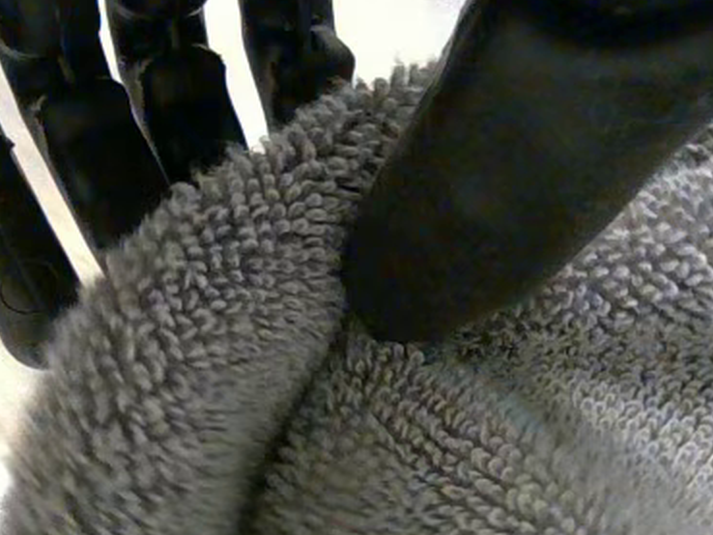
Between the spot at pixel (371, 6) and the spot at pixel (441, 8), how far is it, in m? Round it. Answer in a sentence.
The distance from the spot at pixel (441, 8) to the spot at pixel (371, 6) is 0.12 m.
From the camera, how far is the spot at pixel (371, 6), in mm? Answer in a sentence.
From the lens, the spot at pixel (371, 6) is about 863 mm away.
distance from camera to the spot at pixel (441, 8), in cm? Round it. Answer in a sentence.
The depth of the spot at pixel (441, 8) is 95 cm.
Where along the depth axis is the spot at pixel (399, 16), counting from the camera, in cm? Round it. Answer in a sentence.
In this image, the depth of the spot at pixel (399, 16) is roughly 89 cm.
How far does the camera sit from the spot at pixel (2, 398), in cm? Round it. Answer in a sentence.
The range from the camera to the spot at pixel (2, 398) is 54 cm.
